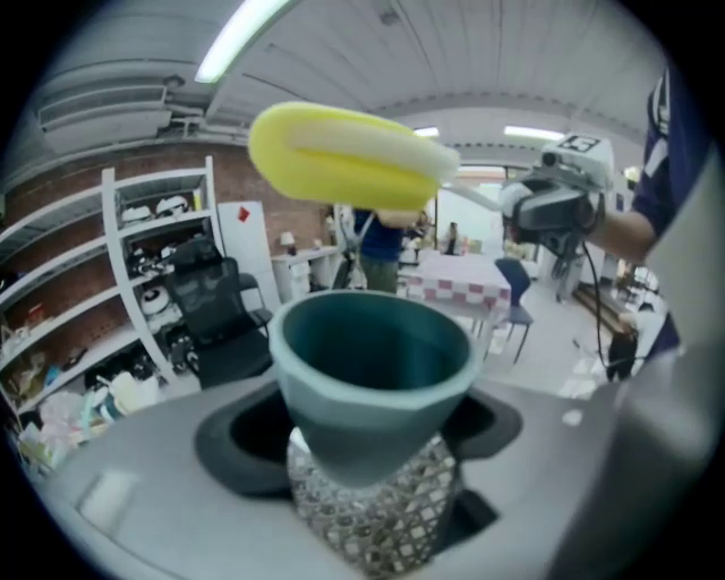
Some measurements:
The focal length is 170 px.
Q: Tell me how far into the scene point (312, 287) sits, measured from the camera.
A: Roughly 9.7 feet from the viewpoint.
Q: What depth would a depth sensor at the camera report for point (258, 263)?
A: It's roughly 5.9 feet from the lens.
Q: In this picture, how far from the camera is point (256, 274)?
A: 5.9 feet from the camera.
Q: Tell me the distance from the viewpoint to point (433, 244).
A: Point (433, 244) sits about 13.5 feet away.
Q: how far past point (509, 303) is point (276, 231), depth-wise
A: By about 5.8 feet.
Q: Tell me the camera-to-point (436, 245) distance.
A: Roughly 13.3 feet.
